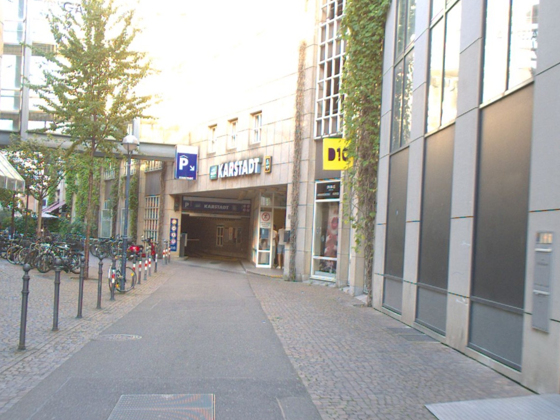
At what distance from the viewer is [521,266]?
29.5 ft

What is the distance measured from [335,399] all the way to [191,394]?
4.55ft

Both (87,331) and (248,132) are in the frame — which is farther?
(248,132)

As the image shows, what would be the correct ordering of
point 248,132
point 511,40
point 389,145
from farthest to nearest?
point 248,132, point 389,145, point 511,40

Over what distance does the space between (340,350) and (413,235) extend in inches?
162

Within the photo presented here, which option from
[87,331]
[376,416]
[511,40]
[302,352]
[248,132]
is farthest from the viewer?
[248,132]

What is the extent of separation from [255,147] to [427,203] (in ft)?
59.7

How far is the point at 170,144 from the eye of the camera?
37.9m

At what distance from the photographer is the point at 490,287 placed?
1019cm

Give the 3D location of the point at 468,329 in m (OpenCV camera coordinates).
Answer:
(2.48, 1.51, 10.56)

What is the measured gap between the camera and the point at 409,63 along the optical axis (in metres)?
15.5

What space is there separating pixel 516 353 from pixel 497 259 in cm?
124

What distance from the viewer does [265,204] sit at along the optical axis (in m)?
33.7

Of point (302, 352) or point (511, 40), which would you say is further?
point (302, 352)

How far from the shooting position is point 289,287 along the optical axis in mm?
23596

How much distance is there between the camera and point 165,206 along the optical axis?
41.3 m

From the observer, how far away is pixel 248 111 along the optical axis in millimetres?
31933

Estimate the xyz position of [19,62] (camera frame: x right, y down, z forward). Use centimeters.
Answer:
(-1261, -682, 3799)

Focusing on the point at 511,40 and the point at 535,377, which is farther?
the point at 511,40

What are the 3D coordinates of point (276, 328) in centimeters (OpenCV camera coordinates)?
(-5, 185, 1302)

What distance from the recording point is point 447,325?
39.0 feet

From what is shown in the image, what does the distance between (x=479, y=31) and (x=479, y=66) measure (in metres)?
0.48

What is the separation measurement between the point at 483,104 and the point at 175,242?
1242 inches
